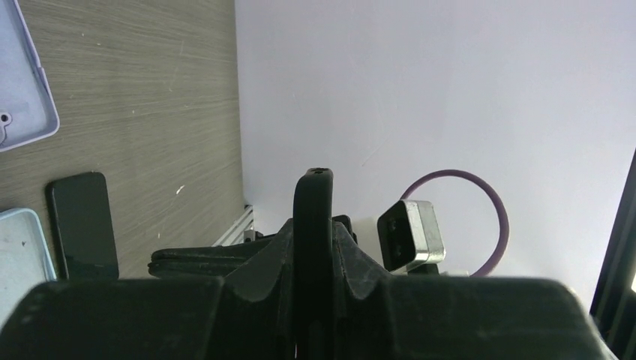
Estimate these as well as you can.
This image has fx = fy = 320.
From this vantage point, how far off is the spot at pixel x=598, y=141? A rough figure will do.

74 cm

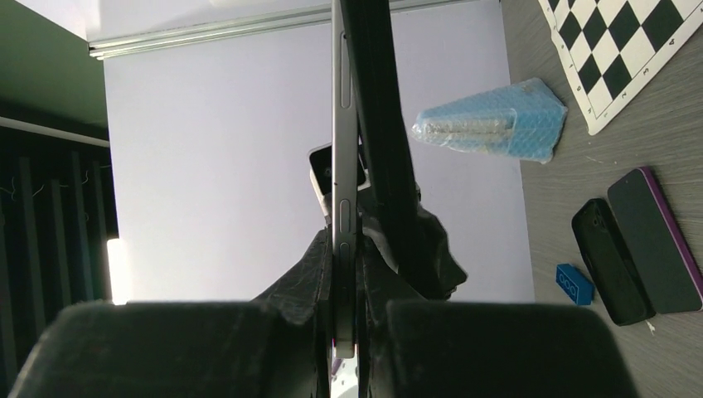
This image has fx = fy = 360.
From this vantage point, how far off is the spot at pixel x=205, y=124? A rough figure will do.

84 cm

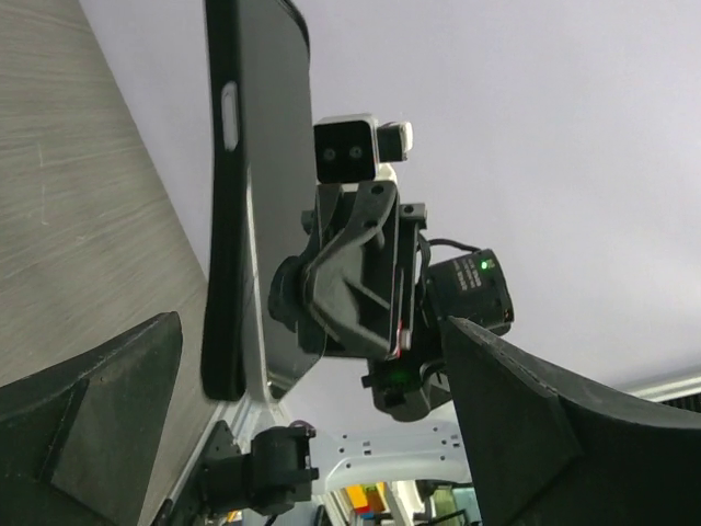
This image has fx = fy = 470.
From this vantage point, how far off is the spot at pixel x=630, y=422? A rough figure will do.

6 cm

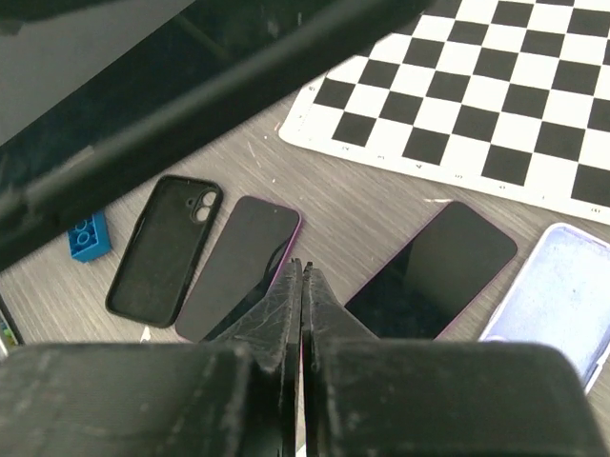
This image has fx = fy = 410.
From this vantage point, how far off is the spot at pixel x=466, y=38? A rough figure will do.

43 cm

